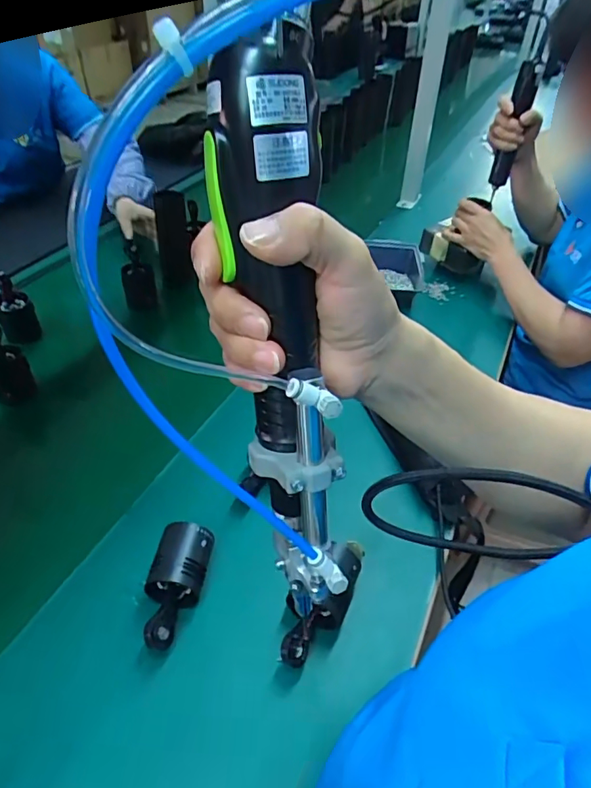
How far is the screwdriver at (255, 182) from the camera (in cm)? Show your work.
Edges: (277, 21), (280, 517)
True size parallel to the image plane ≈ 22.0 cm
Size in the image = √((280 − 277)² + (517 − 21)²) = 496 px
Focal length ≈ 510 px
Distance = focal length × true size ÷ size in the image = 510 × 22.0 ÷ 496 = 22.6 cm
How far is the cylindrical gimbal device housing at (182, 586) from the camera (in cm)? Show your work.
Edges: (192, 523), (155, 651)
True size parallel to the image plane ≈ 12.9 cm
Size in the image = √((192 − 155)² + (651 − 523)²) = 133 px
Distance = focal length × true size ÷ size in the image = 510 × 12.9 ÷ 133 = 49.5 cm
